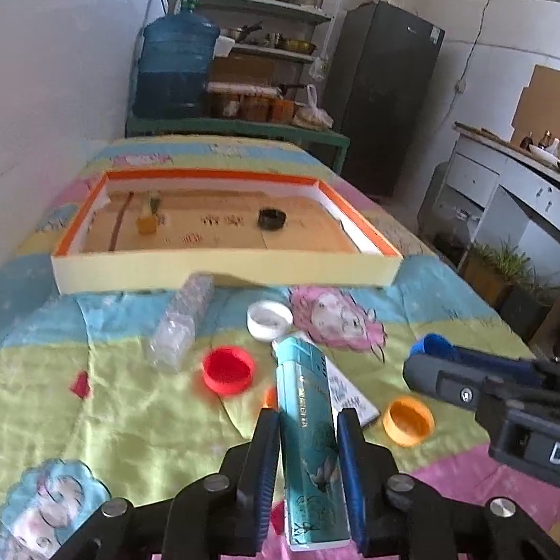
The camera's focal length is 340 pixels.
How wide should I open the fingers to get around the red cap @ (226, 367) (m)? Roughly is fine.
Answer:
0.03 m
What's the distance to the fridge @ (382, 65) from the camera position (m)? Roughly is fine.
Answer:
1.63 m
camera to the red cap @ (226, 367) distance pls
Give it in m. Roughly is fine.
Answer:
0.20 m
